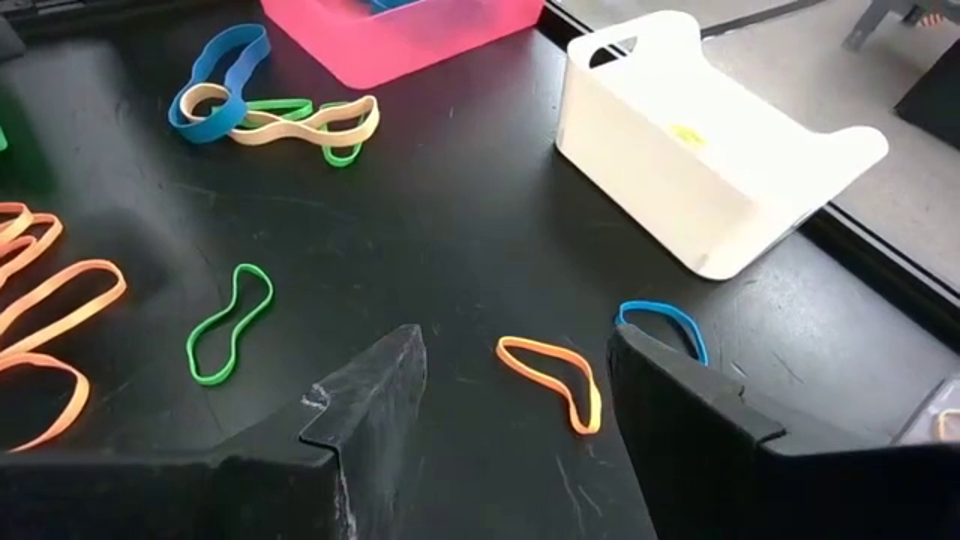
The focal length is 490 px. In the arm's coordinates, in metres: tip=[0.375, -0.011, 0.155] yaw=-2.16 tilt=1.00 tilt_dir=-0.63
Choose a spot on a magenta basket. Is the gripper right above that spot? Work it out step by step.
Magenta basket: pixel (371, 47)
Going straight down, the gripper lands at: (477, 502)
Offset right in the picture ≈ -0.089 m
Offset up in the picture ≈ 0.323 m
Picture right, in the arm's axes = (cos(yaw), sin(yaw)) = (cos(-2.16), sin(-2.16)) = (-0.556, -0.831)
Picture up, in the arm's axes = (-sin(yaw), cos(yaw)) = (0.831, -0.556)
Move = offset right * picture right + offset up * picture up = -0.089 * (-0.556, -0.831) + 0.323 * (0.831, -0.556) = (0.318, -0.106) m
Goal = tip + move = (0.375, -0.011) + (0.318, -0.106) = (0.693, -0.117) m
Distance to move = sqrt(0.318^2 + (-0.106)^2) = 0.335 m
Lined up (within 0.02 m)? 0.335 >= 0.02, so no
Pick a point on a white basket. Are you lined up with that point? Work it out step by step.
White basket: pixel (708, 164)
Going straight down, the gripper lands at: (477, 502)
Offset right in the picture ≈ 0.130 m
Offset up in the picture ≈ 0.169 m
Picture right, in the arm's axes = (cos(yaw), sin(yaw)) = (cos(-2.16), sin(-2.16)) = (-0.556, -0.831)
Picture up, in the arm's axes = (-sin(yaw), cos(yaw)) = (0.831, -0.556)
Move = offset right * picture right + offset up * picture up = 0.130 * (-0.556, -0.831) + 0.169 * (0.831, -0.556) = (0.068, -0.202) m
Goal = tip + move = (0.375, -0.011) + (0.068, -0.202) = (0.443, -0.213) m
Distance to move = sqrt(0.068^2 + (-0.202)^2) = 0.213 m
Lined up (within 0.02 m)? 0.213 >= 0.02, so no
